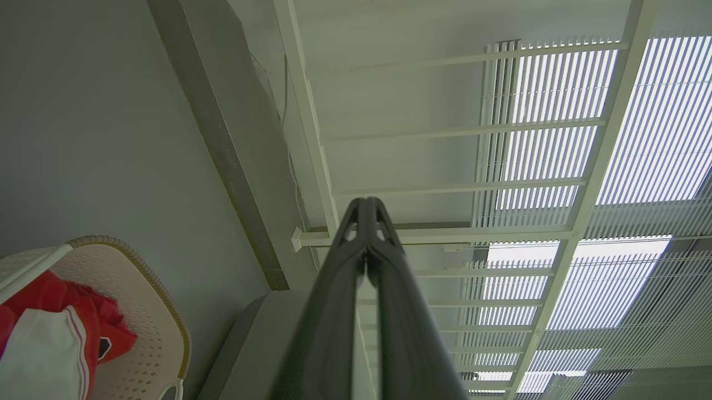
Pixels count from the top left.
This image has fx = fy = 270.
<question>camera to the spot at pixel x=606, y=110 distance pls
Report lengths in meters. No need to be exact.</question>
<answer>The depth is 0.70 m.</answer>
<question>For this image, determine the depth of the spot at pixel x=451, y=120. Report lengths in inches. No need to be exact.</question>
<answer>I'd say 35 in.</answer>
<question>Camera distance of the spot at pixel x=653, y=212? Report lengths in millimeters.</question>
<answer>Close to 996 mm.</answer>
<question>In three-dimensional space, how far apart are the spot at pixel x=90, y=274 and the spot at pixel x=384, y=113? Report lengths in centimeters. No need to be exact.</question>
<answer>roughly 80 cm</answer>
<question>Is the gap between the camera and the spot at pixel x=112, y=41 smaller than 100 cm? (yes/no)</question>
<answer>Yes</answer>
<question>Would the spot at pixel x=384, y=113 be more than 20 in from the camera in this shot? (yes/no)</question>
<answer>Yes</answer>
